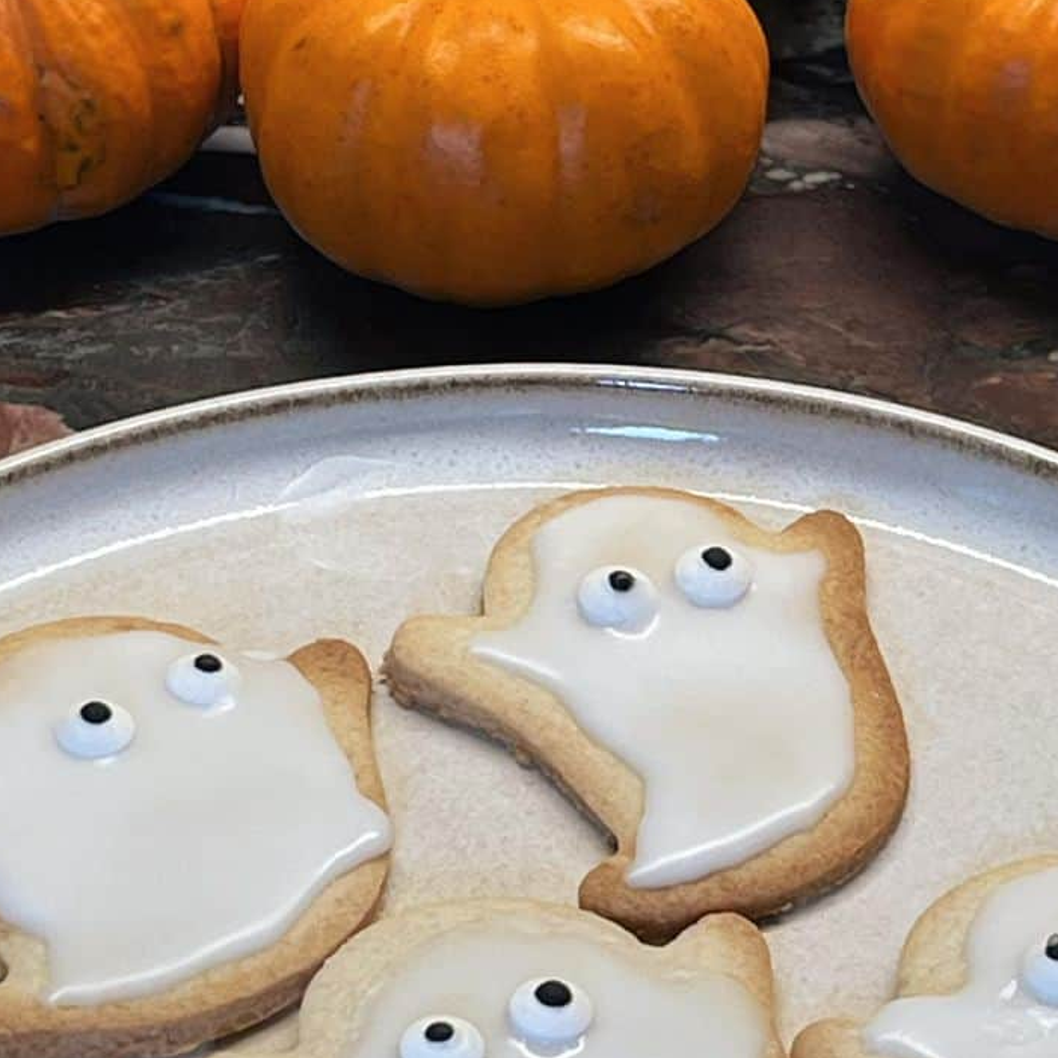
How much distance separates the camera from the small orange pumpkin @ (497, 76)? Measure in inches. Depth: 25.2 in.
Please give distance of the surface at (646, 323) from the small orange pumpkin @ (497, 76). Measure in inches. It's about 2.2 in.
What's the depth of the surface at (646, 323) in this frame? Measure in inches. The surface at (646, 323) sits about 26.7 in away.
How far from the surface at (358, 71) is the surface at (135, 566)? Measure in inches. The distance is about 3.3 in.
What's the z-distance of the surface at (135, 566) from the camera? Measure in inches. Roughly 24.3 in from the viewpoint.
